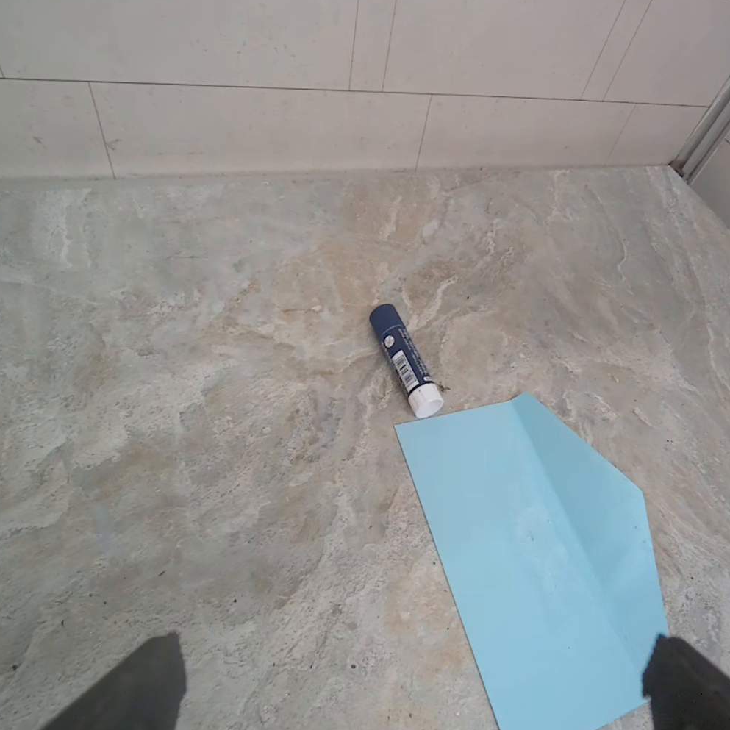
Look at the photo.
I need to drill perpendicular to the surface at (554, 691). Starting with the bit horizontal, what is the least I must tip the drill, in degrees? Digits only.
90
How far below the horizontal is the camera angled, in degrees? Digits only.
53
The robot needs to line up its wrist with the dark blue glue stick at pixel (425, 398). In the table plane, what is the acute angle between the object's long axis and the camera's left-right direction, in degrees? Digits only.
66
